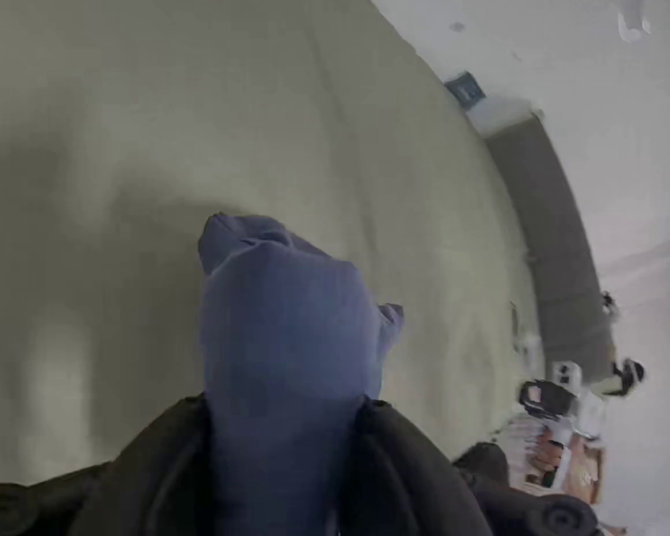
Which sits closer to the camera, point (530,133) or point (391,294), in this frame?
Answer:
point (391,294)
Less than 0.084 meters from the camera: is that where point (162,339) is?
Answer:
no
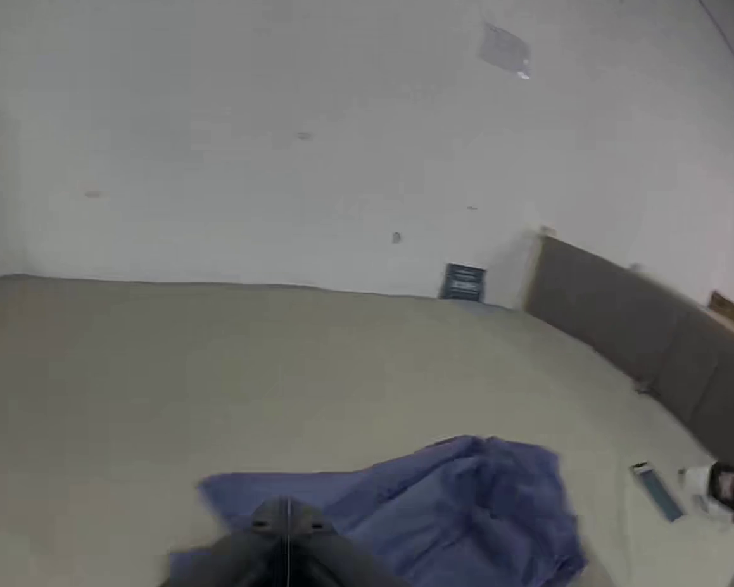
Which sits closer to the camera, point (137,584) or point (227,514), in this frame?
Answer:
point (137,584)
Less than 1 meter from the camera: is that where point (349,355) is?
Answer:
yes
